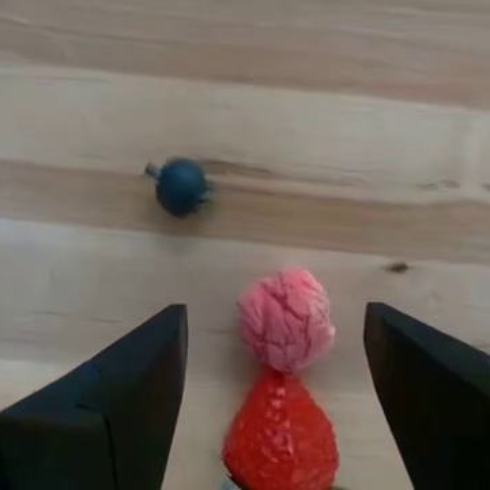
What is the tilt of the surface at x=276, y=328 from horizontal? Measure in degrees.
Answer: 19 degrees
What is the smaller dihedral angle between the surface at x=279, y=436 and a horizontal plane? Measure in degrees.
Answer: 37 degrees
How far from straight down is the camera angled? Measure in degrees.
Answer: 8 degrees
